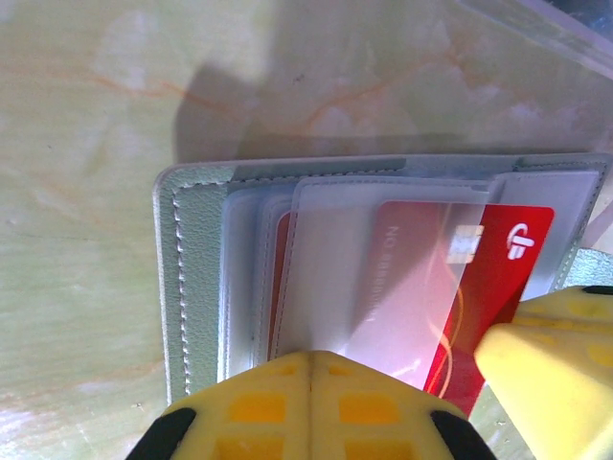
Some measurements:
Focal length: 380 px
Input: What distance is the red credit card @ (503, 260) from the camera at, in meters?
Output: 0.103 m
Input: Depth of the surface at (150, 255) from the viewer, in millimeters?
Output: 74 mm
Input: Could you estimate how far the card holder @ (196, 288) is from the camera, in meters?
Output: 0.080 m
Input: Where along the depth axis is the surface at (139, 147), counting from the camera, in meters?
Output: 0.065 m
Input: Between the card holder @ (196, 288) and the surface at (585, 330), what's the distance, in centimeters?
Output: 10.6 cm
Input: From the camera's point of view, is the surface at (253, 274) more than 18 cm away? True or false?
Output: False
